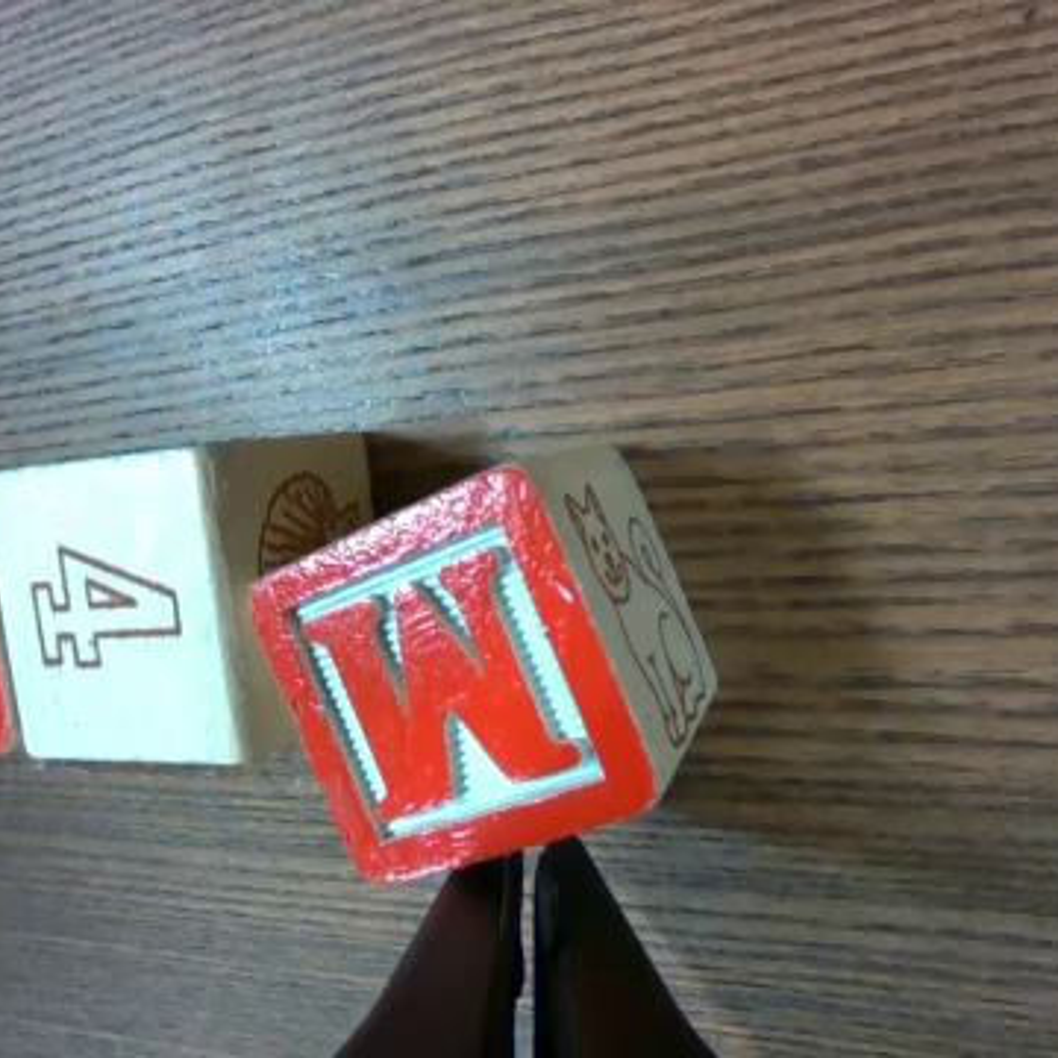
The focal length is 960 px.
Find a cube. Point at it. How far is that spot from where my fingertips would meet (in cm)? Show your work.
Where the fingertips would meet: pixel (524, 876), depth ≈ 9.5 cm
Cube: pixel (480, 633), depth ≈ 7.6 cm
Forward = object depth − fingertip depth = 7.6 − 9.5 = -1.9 cm
Right of the fingertips ≈ -0.3 cm
Down from the fingertips ≈ -2.6 cm
Distance = √(forward² + right² + down²) = √((-1.9)² + (-0.3)² + (-2.6)²) = 3.2 cm
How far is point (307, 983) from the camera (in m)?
0.127
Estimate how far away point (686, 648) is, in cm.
9.3
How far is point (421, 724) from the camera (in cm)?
7.9
